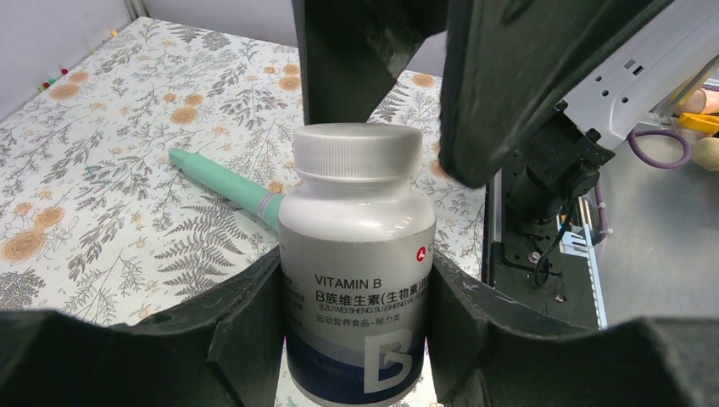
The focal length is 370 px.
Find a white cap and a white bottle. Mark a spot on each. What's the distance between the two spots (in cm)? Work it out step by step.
White cap: at (345, 152), depth ≈ 10.0 cm
White bottle: at (355, 215), depth ≈ 9.9 cm
Difference in the image plane ≈ 1.8 cm
Depth difference = 10.0 − 9.9 = 0.1 cm
Total distance = √(difference in the image plane² + depth difference²) = √(1.8² + 0.1²) = 1.8 cm
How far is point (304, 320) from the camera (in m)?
0.108
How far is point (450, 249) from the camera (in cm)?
45.4
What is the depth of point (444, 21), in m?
0.156
